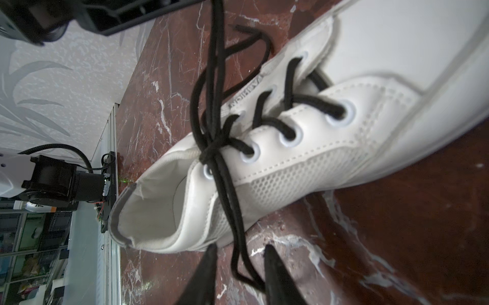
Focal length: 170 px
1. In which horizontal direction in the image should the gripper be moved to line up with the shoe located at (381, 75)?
right
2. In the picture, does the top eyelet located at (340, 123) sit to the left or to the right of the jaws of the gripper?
right
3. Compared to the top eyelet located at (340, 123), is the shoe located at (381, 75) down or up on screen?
up
